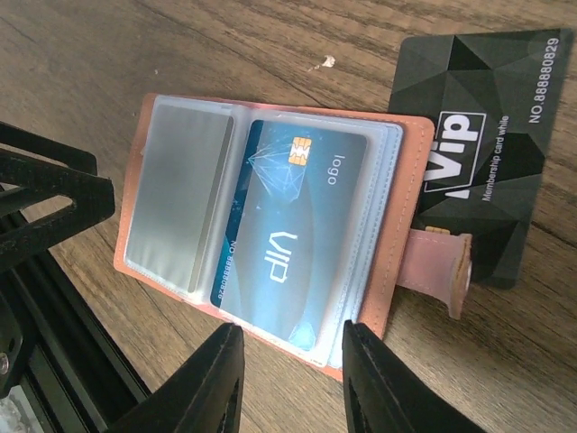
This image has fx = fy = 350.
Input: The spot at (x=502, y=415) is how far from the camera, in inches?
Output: 4.5 inches.
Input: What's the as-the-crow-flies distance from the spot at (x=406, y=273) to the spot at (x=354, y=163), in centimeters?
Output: 4.4 centimeters.
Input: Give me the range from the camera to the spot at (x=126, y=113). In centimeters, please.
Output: 21.7 centimeters.
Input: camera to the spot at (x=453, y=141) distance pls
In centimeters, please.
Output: 12.4 centimeters.
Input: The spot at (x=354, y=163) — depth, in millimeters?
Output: 132 millimeters.
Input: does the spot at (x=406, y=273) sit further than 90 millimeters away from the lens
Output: Yes.
